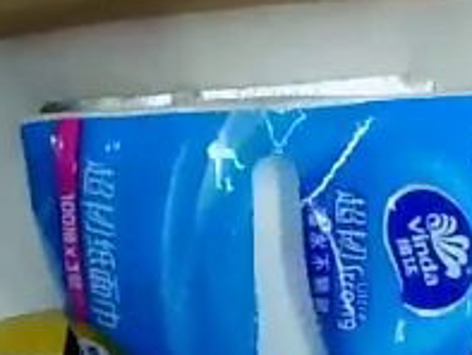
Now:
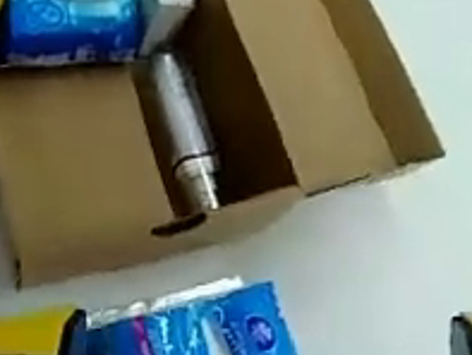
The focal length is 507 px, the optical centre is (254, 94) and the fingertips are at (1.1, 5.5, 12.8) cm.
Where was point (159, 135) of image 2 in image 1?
out of view
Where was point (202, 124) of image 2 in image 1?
out of view
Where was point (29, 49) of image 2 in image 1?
out of view
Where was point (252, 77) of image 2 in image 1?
out of view
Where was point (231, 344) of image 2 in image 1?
[319, 262]
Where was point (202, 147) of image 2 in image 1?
out of view
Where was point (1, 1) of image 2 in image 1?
out of view
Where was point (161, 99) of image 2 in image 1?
out of view
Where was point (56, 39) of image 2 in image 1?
out of view
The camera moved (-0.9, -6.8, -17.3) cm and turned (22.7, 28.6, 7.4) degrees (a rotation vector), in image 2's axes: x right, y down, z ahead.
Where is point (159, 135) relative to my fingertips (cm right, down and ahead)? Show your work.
Same point in image 1: out of view, so can't triangulate
Depth by eye: about 34.4 cm
Right of the camera: about -6.6 cm
Down from the camera: about 2.9 cm
From the fingertips = (right, down, depth) - fingertips = (-6.6, 2.9, 34.4) - (1.1, 5.5, 12.8) = (-7.7, -2.6, 21.6) cm
Between the fingers? no
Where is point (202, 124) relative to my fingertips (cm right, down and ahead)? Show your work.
Same point in image 1: out of view, so can't triangulate
Depth by eye: about 33.3 cm
Right of the camera = (x - centre x) * depth / focal length = (202 - 254) * 33.3 / 507 = -3.4 cm
Down from the camera = (y - centre y) * depth / focal length = (124 - 94) * 33.3 / 507 = 2.0 cm
From the fingertips = (right, down, depth) - fingertips = (-3.4, 2.0, 33.3) - (1.1, 5.5, 12.8) = (-4.5, -3.5, 20.5) cm
Between the fingers? no
